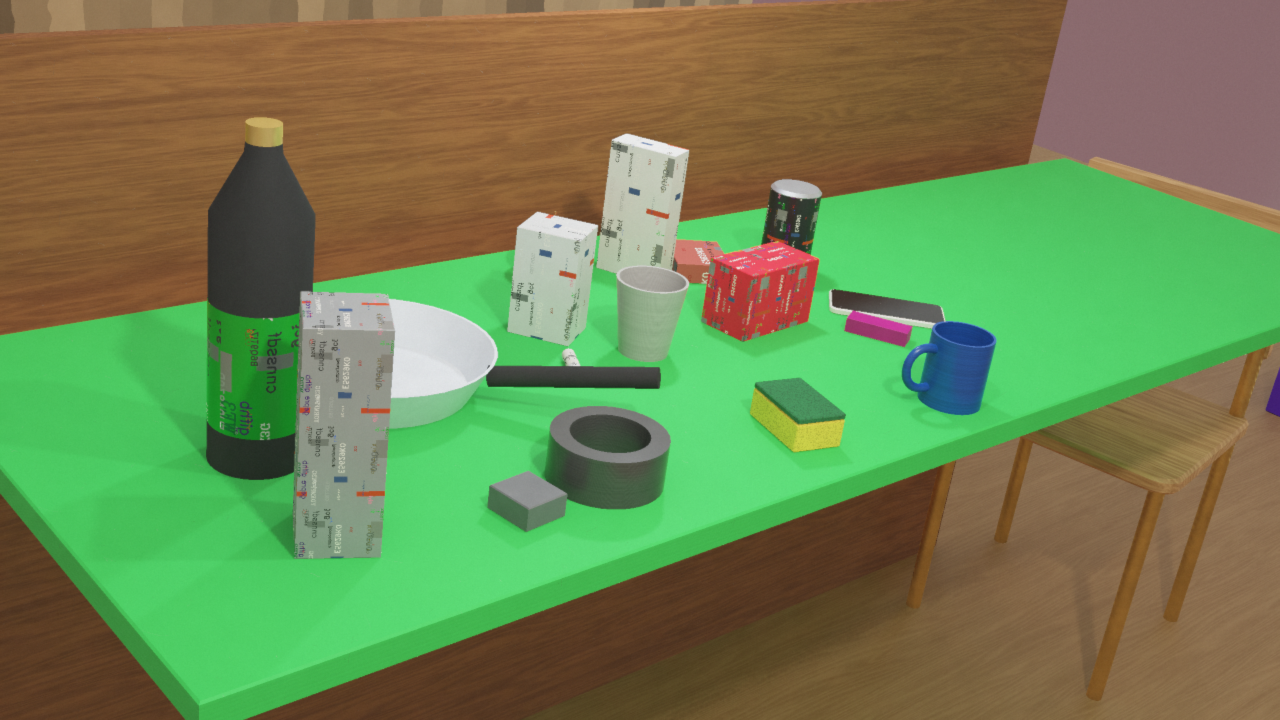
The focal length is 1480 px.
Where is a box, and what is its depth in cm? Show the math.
Location: (641, 204)
Opposite edges: (604, 201), (679, 212)
Size in pixels = √((679 − 604)² + (212 − 201)²) = 76 px
True size ≈ 9.7 cm
Distance = focal length × true size / size in pixels = 1480 × 9.7 / 76 = 188.9 cm
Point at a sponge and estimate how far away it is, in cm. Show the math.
Location: (797, 414)
Opposite edges: (756, 382), (836, 446)
Size in pixels = √((836 − 756)² + (446 − 382)²) = 102 px
True size ≈ 10.6 cm
Distance = focal length × true size / size in pixels = 1480 × 10.6 / 102 = 153.8 cm
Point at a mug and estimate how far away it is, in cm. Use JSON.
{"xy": [952, 367], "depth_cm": 159.0}
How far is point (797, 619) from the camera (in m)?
2.794
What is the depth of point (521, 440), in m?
1.429
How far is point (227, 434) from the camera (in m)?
1.283
